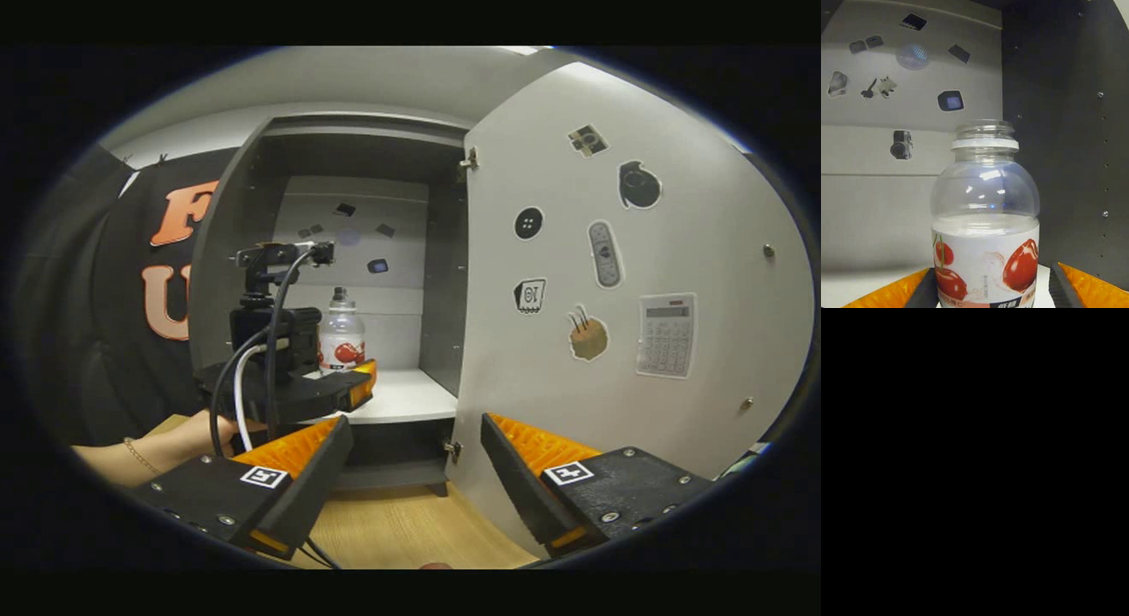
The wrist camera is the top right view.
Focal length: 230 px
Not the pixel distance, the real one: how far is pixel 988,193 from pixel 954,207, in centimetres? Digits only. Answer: 1.9
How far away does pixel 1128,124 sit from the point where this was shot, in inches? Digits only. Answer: 8.0
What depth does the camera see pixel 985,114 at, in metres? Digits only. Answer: 0.404
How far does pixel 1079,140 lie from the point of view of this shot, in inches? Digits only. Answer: 10.4
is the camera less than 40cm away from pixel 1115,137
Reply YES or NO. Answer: YES
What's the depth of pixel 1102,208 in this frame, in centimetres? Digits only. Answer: 22.3
